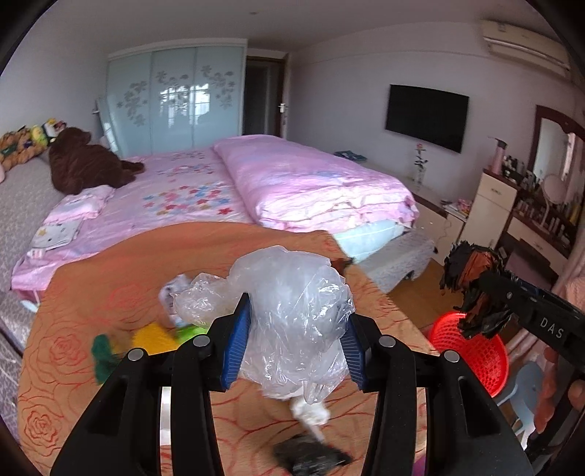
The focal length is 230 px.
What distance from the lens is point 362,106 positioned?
7.410 feet

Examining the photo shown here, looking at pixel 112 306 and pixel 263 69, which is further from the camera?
pixel 263 69

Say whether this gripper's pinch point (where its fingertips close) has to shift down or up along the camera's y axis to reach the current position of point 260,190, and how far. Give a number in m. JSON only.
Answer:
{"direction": "up", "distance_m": 0.225}

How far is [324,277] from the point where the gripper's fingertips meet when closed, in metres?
0.03

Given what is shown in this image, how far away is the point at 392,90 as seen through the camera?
1.76 m

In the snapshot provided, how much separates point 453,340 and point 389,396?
49.6 cm

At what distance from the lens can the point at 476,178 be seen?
1.33 m

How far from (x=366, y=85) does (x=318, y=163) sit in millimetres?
1883

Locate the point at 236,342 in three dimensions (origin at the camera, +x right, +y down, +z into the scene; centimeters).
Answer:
(-2.1, 3.8, 7.9)

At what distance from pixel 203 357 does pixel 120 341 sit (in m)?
0.25

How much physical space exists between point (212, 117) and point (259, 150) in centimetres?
238.6

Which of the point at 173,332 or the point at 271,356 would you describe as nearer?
the point at 271,356

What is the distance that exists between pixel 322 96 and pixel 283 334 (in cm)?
358.9

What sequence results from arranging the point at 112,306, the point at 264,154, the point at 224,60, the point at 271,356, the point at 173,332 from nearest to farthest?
the point at 271,356 → the point at 173,332 → the point at 112,306 → the point at 264,154 → the point at 224,60

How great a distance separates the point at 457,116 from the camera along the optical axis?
1.28m

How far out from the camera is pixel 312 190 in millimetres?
801

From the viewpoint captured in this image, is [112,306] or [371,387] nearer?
[371,387]

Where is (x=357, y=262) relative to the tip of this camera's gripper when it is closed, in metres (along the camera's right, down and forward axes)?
(0.287, 0.045, 0.832)

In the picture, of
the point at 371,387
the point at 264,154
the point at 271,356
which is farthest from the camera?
the point at 264,154

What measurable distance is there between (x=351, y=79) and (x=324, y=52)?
0.87 m

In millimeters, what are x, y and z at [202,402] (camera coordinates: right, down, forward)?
(-24, 41, 45)

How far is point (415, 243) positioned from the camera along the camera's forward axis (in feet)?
3.58

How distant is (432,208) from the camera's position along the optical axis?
1454 mm

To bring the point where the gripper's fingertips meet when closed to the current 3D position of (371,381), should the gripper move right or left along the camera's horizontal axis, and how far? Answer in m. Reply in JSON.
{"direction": "right", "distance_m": 0.026}

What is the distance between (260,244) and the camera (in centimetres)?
42.6

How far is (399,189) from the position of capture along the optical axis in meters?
0.99

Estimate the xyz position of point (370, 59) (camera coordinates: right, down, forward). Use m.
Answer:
(0.920, -2.166, 1.860)
